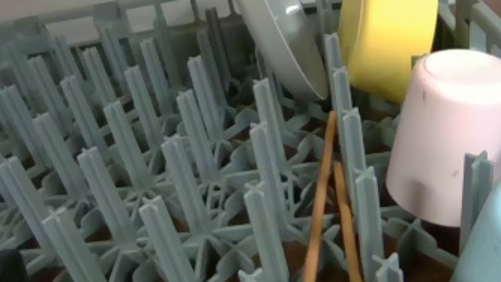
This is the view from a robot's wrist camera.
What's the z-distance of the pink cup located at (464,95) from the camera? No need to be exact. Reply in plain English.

Looks like 10 inches.

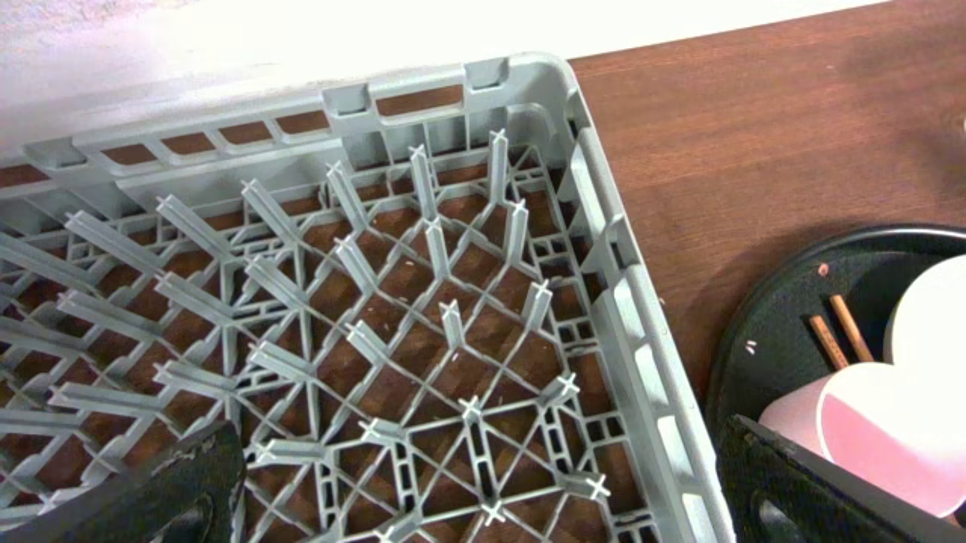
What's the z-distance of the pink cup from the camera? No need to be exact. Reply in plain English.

Looks like 11 inches.

